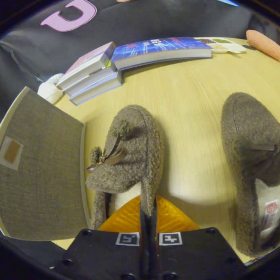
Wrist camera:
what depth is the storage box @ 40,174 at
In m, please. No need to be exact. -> 0.15 m.
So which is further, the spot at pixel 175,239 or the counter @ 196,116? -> The counter @ 196,116.
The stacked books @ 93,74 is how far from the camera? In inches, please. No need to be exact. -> 12 in.
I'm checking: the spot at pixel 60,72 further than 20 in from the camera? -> Yes.
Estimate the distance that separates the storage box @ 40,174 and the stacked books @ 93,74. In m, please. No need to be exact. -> 0.29 m.
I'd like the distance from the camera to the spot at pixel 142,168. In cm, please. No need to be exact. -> 13 cm.
